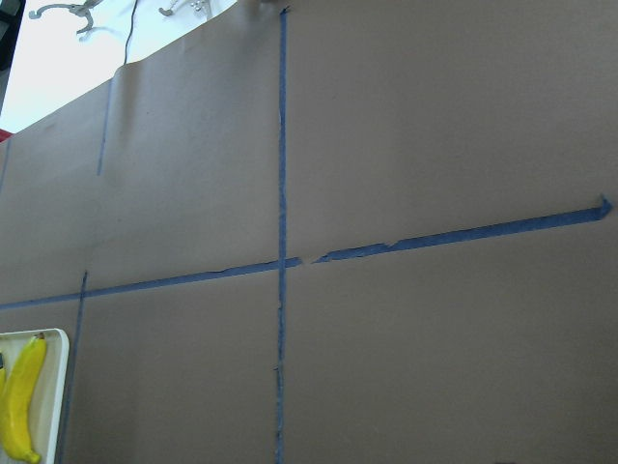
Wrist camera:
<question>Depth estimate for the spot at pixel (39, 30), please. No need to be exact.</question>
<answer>137 cm from the camera.</answer>
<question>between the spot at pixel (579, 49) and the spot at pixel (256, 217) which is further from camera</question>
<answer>Probably the spot at pixel (256, 217).</answer>
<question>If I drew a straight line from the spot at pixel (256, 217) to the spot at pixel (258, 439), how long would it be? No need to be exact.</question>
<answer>Best guess: 24 cm.</answer>
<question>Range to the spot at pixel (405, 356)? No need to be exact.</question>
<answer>Estimated at 40 cm.</answer>
